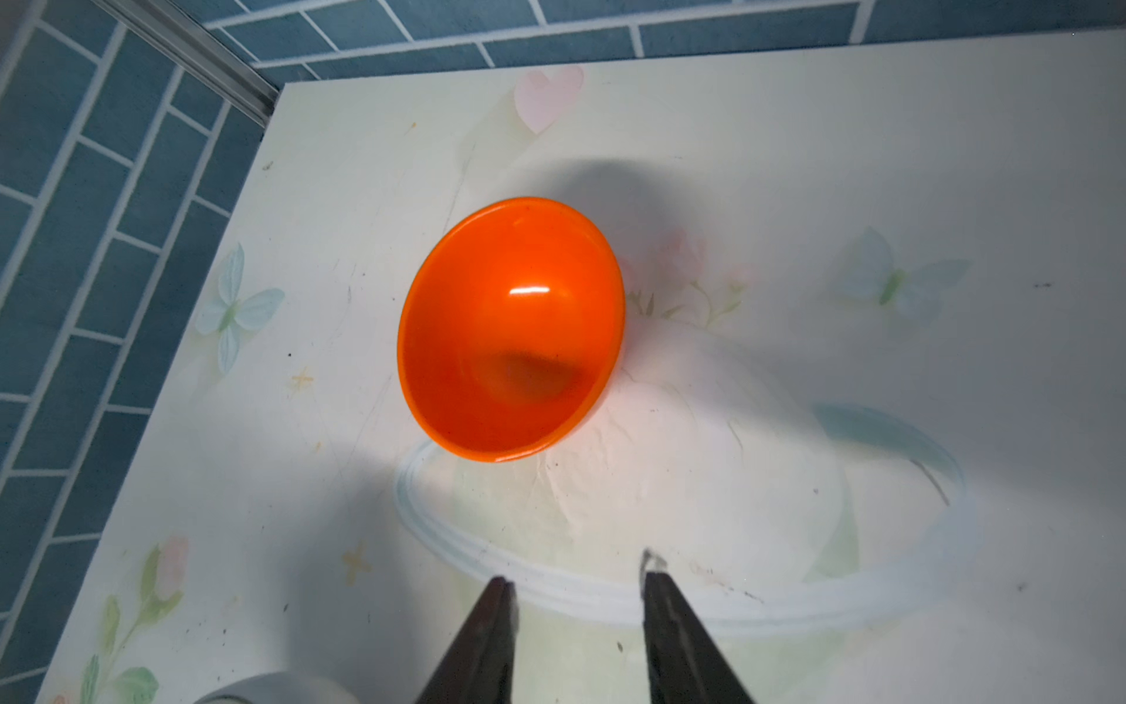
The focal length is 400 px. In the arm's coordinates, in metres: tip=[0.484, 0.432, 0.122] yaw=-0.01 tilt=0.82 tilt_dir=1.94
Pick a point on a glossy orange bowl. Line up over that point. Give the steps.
Glossy orange bowl: pixel (514, 309)
Going straight down, the gripper lands at: (650, 539)
Error right in the image ≈ -0.067 m
Error up in the image ≈ 0.111 m
Image right, in the arm's axes = (cos(yaw), sin(yaw)) = (cos(-0.01), sin(-0.01)) = (1.000, -0.010)
Image up, in the arm's axes = (-sin(yaw), cos(yaw)) = (0.010, 1.000)
Move = error right × image right + error up × image up = -0.067 × (1.000, -0.010) + 0.111 × (0.010, 1.000) = (-0.066, 0.112) m
New position = tip + move = (0.484, 0.432) + (-0.066, 0.112) = (0.418, 0.544) m
Length of the move = √((-0.066)² + 0.112²) = 0.130 m
Lined up before the move (within 0.02 m)? 0.130 ≥ 0.02, so no
